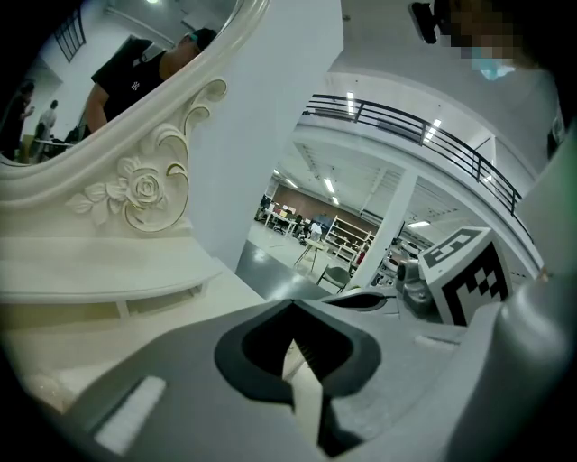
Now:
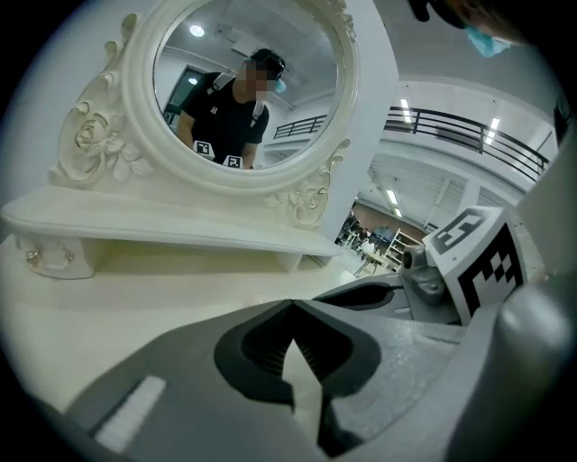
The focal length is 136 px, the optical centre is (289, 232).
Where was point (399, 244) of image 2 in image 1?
[338, 229]
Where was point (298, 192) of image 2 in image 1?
[122, 179]
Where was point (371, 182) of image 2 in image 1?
[309, 171]
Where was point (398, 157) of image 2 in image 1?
[335, 145]
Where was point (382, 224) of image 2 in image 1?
[321, 211]
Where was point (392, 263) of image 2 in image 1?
[332, 246]
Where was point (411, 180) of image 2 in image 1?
[348, 169]
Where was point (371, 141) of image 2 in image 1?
[291, 106]
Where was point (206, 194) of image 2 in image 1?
out of view
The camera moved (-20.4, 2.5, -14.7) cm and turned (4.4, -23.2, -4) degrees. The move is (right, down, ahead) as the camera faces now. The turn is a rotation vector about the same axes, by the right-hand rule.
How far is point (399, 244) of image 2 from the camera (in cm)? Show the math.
Same point in image 1: (338, 229)
Lens distortion: too large to triangulate
Depth by eye ≈ 369.1 cm
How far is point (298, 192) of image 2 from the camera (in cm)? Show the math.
Same point in image 1: (122, 179)
Lens distortion: too large to triangulate
Depth by eye ≈ 35.9 cm
